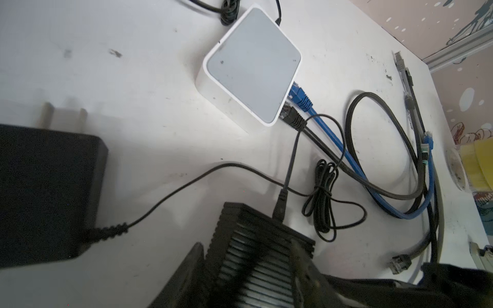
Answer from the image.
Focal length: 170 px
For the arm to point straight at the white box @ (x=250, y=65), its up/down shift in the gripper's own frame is 8.2 centimetres up.
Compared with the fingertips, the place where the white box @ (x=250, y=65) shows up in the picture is higher.
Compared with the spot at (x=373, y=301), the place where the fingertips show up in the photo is higher.
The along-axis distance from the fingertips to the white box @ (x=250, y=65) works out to 9.5 centimetres.
